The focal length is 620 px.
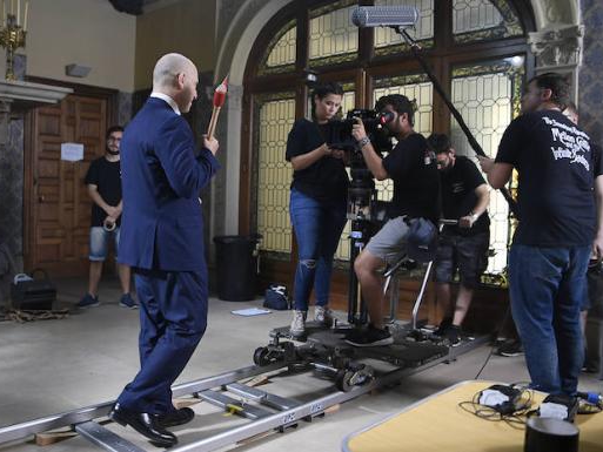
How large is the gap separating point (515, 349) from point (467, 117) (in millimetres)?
1763

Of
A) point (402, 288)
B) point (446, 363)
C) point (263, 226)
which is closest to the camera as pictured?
point (446, 363)

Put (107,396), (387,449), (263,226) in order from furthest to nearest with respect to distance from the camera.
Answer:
1. (263,226)
2. (107,396)
3. (387,449)

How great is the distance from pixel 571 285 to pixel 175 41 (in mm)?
5688

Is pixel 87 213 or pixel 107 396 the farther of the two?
pixel 87 213

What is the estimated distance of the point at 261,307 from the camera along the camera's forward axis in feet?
18.2

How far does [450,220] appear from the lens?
13.4ft

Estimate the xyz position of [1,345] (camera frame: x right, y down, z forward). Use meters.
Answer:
(-1.88, 0.75, 3.89)

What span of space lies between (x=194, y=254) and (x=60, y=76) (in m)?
5.47

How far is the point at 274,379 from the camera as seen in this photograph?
3276mm

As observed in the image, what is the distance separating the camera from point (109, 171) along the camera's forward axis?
5221mm

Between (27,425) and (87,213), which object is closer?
(27,425)

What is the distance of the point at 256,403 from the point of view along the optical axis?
2871 mm

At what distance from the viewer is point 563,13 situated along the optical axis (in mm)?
4062

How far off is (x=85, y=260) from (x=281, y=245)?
2633mm

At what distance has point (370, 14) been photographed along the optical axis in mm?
3109

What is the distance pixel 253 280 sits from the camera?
5.91m

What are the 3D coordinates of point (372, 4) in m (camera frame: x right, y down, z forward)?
(0.60, -1.89, 5.31)

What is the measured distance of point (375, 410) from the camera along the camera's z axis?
288 centimetres

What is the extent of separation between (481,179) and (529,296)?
198cm

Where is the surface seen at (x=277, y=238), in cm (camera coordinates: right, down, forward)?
(-23, 13, 612)

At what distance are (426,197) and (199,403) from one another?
4.96 feet
